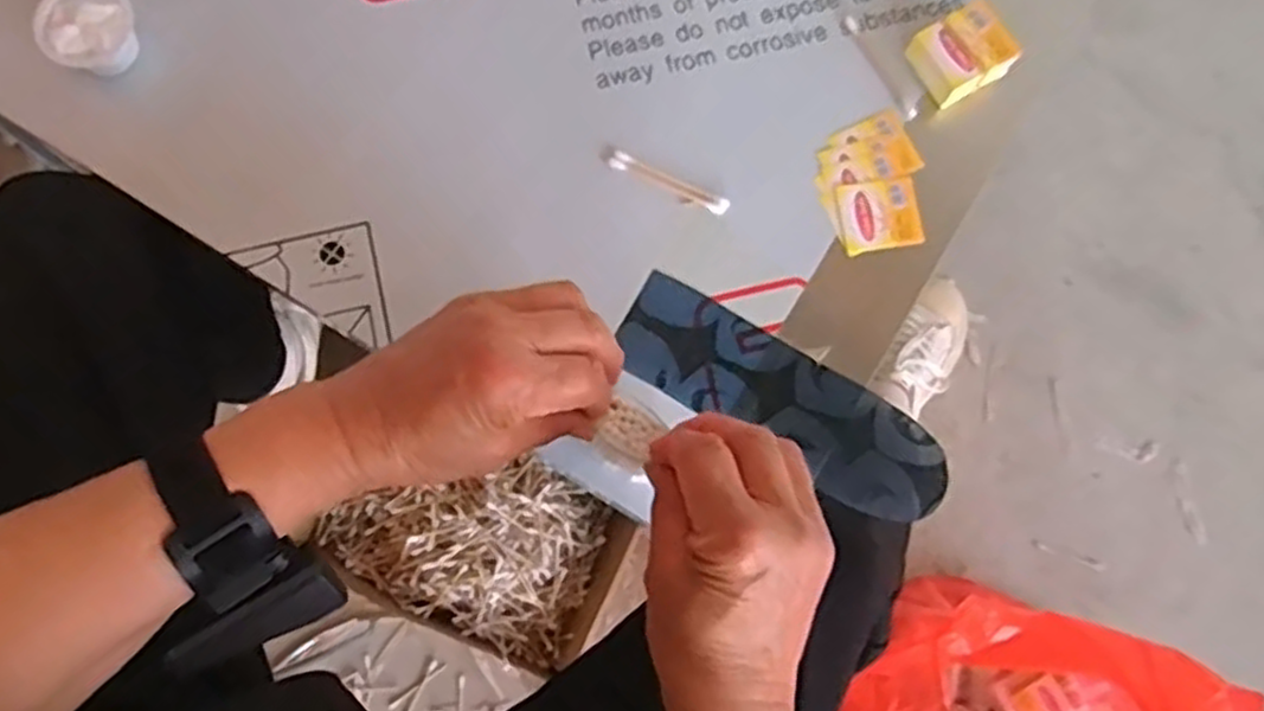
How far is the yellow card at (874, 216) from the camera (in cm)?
47.9
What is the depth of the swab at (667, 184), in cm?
48.6
